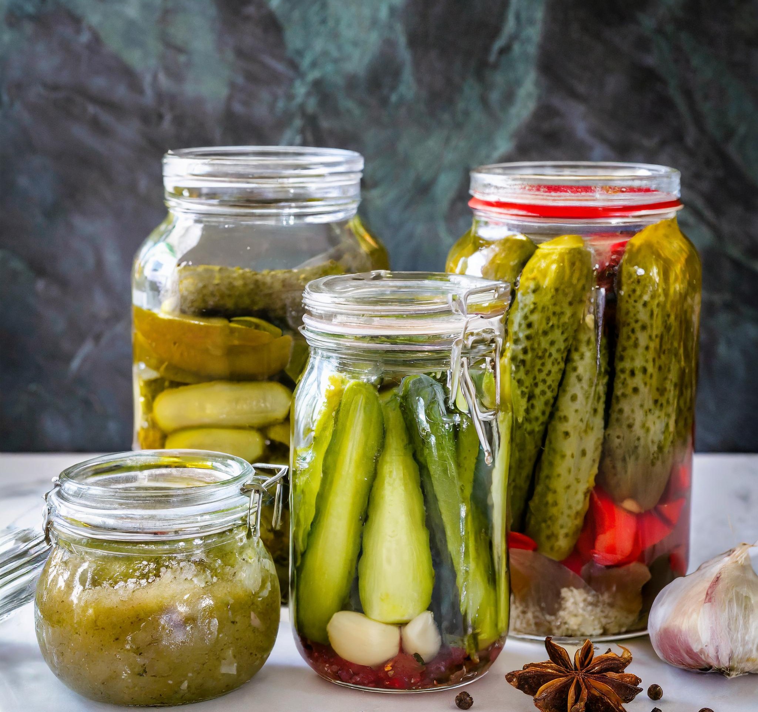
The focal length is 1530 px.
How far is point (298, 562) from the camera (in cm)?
51.8
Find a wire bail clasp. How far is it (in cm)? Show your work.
Location: (463, 361)
Endpoints: (475, 288), (487, 463)
Size in the image = √((487 - 475)² + (463 - 288)²) = 175 px
Real size ≈ 5.7 cm
Depth = focal length · real size / size in the image = 1530 · 5.7 / 175 = 49.8 cm
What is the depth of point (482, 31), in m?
0.749
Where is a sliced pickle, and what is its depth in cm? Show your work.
Location: (213, 346)
Endpoints: (136, 331), (289, 357)
Size in the image = √((289 - 136)² + (357 - 331)²) = 155 px
Real size ≈ 5.7 cm
Depth = focal length · real size / size in the image = 1530 · 5.7 / 155 = 56.3 cm
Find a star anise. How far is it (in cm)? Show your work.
Location: (578, 680)
Endpoints: (506, 678), (639, 682)
Size in the image = √((639 - 506)² + (682 - 678)²) = 133 px
Real size ≈ 4.4 cm
Depth = focal length · real size / size in the image = 1530 · 4.4 / 133 = 50.6 cm
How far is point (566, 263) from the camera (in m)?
0.529
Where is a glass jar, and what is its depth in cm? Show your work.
Location: (591, 382)
Endpoints: (580, 162), (603, 633)
Size in the image = √((603 - 580)² + (633 - 162)²) = 472 px
Real size ≈ 16.7 cm
Depth = focal length · real size / size in the image = 1530 · 16.7 / 472 = 54.1 cm
